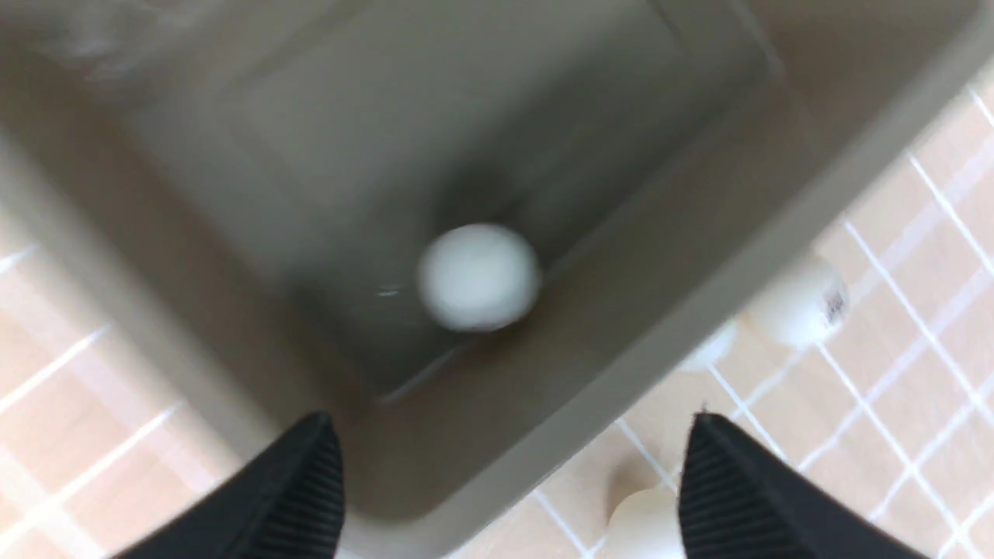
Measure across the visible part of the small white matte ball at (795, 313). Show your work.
True span ≈ 3.8 cm
Opposite edges: (771, 338), (839, 272)
Span in pixels = √((839 − 771)² + (338 − 272)²) = 95 px
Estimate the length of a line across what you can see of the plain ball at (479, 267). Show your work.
True span ≈ 4.2 cm
Opposite edges: (479, 223), (479, 331)
Span in pixels = 331 − 223 = 108 px
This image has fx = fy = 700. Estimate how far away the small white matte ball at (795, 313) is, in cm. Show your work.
Distance = focal length × true span ÷ span in pixels = 700 × 3.8 ÷ 95 = 28.0 cm
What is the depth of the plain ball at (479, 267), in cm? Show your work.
Distance = focal length × true span ÷ span in pixels = 700 × 4.2 ÷ 108 = 27.2 cm
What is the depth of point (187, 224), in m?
0.248
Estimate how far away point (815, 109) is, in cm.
28.5
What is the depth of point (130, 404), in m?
0.269
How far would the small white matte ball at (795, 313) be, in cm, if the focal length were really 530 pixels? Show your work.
Distance = focal length × true span ÷ span in pixels = 530 × 3.8 ÷ 95 = 21.2 cm
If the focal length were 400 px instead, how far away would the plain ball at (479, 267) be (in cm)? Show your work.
Distance = focal length × true span ÷ span in pixels = 400 × 4.2 ÷ 108 = 15.6 cm
